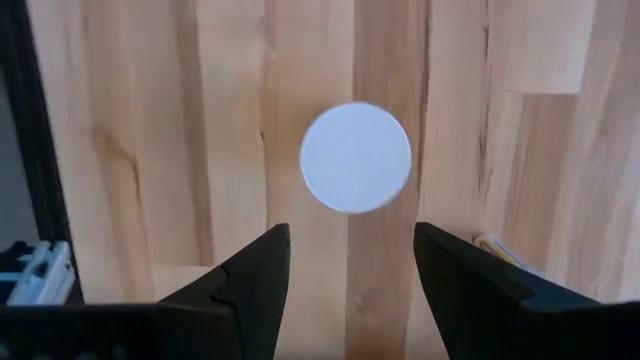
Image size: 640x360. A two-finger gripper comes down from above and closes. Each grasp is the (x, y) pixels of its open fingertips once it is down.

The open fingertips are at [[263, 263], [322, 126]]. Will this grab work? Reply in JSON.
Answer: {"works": false, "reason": "finger_hits_object"}

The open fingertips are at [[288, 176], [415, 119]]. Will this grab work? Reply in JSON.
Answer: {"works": true}

